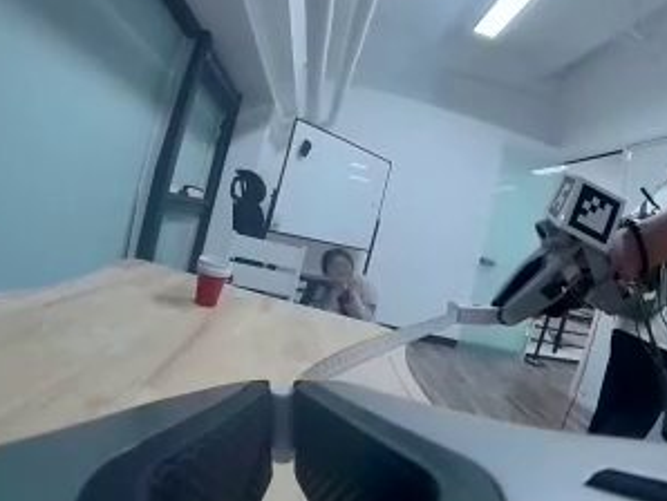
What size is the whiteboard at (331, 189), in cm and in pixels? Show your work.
Actual size ≈ 87.2 cm
Endpoints: (319, 238), (344, 138)
Size in the image = √((344 - 319)² + (238 - 138)²) = 103 px
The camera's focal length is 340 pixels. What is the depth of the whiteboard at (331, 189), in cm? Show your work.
Depth = focal length × actual size / size in the image = 340 × 87.2 / 103 = 287.8 cm
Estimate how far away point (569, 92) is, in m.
3.086
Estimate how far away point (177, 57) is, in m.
1.523
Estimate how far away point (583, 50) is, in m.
2.489
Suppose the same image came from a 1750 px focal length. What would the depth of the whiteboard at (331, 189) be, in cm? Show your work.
Depth = focal length × actual size / size in the image = 1750 × 87.2 / 103 = 1481.6 cm
